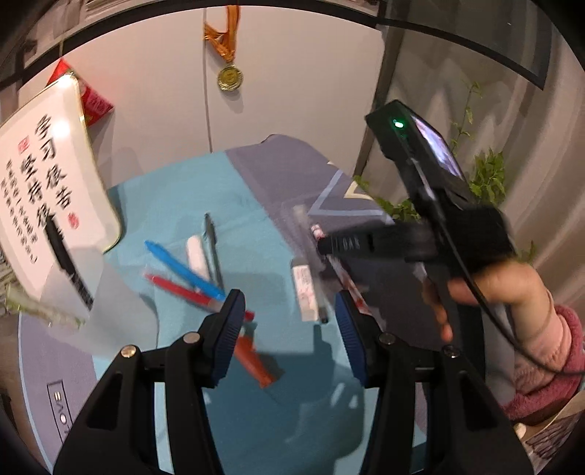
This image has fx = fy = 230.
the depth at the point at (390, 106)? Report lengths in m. It's roughly 0.116 m from the lens.
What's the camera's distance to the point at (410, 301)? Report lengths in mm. About 213 mm from the camera.
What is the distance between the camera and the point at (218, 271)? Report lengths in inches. It's 8.6 in away.
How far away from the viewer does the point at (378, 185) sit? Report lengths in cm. Roughly 88.6 cm.
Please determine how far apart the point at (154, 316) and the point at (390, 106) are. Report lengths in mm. They're about 256 mm apart.
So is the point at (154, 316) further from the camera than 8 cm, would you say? Yes.
